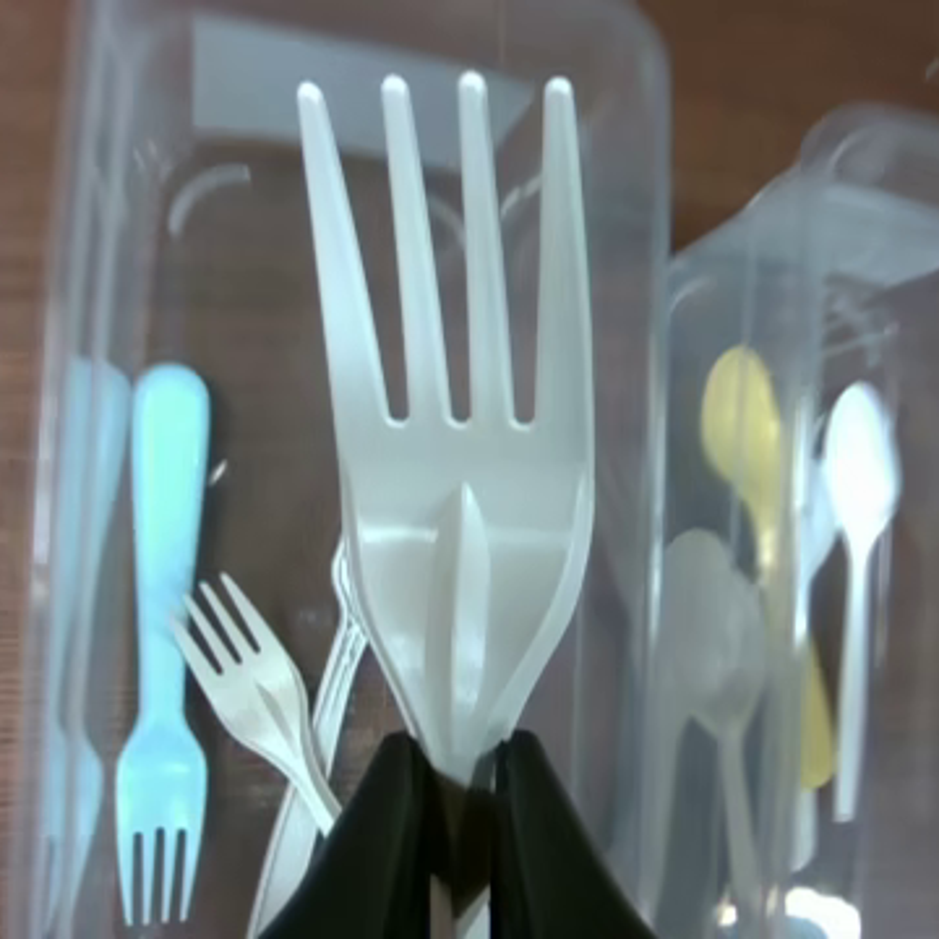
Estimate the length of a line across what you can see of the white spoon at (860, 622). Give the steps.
True size ≈ 15.7 cm
Endpoints: (860, 384), (860, 781)
Size in the image = 781 − 384 = 397 px
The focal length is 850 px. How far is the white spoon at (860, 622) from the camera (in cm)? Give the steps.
Depth = focal length × true size / size in the image = 850 × 15.7 / 397 = 33.6 cm
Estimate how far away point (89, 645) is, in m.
0.25
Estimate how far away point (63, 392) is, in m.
0.25
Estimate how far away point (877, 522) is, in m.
0.34
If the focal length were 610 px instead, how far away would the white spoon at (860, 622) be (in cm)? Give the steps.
Depth = focal length × true size / size in the image = 610 × 15.7 / 397 = 24.1 cm
